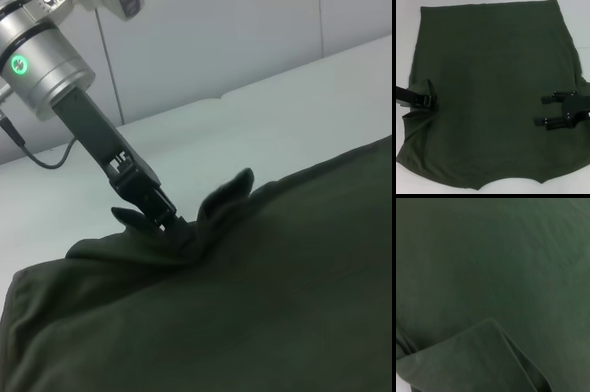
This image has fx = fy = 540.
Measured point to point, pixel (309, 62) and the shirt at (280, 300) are 26.5 inches apart.
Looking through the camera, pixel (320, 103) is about 30.3 inches away.
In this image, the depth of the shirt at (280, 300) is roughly 16.1 inches.
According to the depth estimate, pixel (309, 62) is 38.7 inches from the camera.
